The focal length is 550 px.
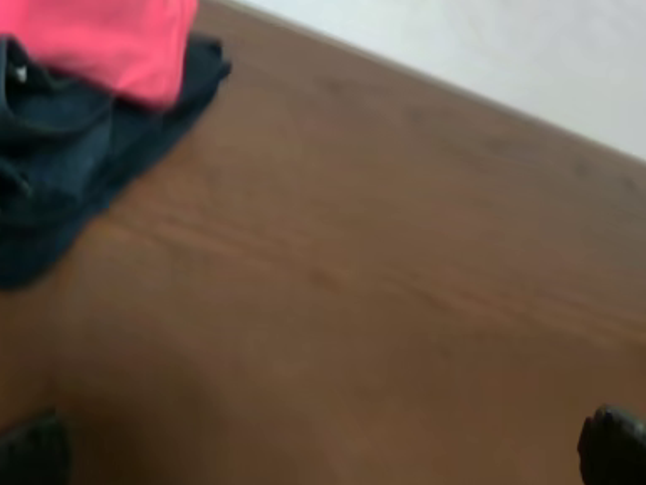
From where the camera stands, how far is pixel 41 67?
0.826ft

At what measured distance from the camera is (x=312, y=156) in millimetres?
434

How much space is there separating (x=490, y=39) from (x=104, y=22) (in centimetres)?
46.7

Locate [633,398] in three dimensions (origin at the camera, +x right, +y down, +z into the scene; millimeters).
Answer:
(231, 116, 400)

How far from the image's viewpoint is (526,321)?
407 millimetres

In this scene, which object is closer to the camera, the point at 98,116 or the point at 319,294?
the point at 98,116

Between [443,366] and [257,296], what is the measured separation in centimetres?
12.5

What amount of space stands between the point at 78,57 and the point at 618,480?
28.2cm

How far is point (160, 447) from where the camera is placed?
0.777ft

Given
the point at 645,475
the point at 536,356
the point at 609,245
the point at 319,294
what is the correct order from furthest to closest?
the point at 609,245 → the point at 536,356 → the point at 319,294 → the point at 645,475

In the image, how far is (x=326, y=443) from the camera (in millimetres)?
271

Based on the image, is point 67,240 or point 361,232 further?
point 361,232

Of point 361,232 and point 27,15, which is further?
point 361,232

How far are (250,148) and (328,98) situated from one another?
13.3 cm

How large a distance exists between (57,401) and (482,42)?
570 mm

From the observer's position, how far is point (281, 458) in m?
0.256

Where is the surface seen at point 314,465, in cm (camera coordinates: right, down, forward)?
(-0.4, 10.7, 26.1)

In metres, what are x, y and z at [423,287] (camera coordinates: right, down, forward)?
(0.071, 0.032, 0.383)

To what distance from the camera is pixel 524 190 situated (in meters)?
0.554

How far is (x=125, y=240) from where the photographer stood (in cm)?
30.2

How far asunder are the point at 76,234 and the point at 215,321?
88 mm

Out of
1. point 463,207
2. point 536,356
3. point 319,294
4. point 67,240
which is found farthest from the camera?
point 463,207

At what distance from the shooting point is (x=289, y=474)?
0.253 meters
